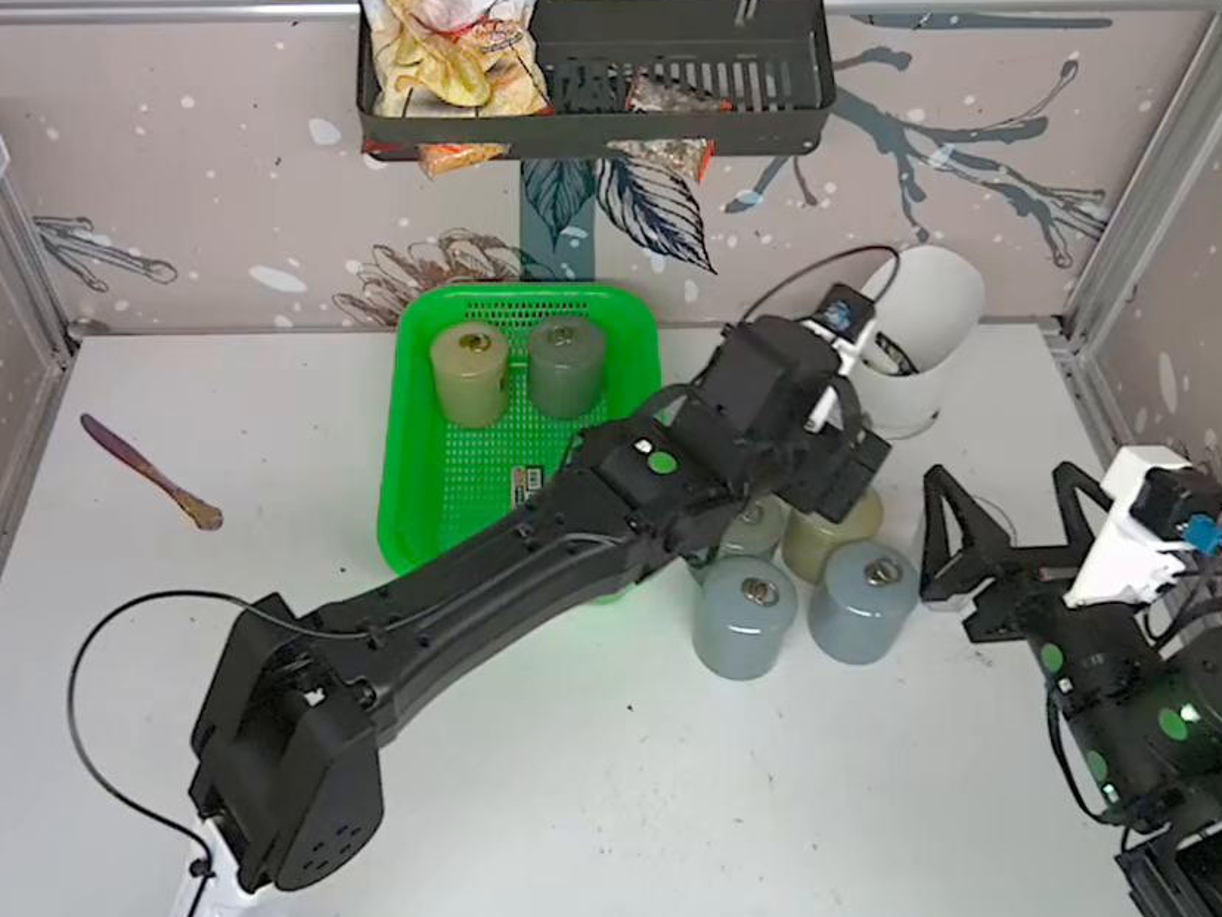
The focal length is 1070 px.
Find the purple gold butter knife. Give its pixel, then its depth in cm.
(205, 516), 106.9 cm
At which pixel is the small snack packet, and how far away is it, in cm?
(656, 96), 92.5 cm
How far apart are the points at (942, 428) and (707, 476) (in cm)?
62.0
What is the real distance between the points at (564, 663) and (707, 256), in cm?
51.0
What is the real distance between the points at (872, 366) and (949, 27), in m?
0.33
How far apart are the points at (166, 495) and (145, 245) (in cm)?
29.4
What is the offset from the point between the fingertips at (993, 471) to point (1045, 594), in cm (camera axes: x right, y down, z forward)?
-1.2, 6.2, -9.0
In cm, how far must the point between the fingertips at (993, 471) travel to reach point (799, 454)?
11.9
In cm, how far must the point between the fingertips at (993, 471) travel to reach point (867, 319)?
12.3
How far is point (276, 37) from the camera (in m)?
1.02
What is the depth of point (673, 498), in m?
0.58
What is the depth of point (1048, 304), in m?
1.25
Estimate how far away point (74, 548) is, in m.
1.05
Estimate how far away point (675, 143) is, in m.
0.91
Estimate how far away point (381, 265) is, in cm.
121.6
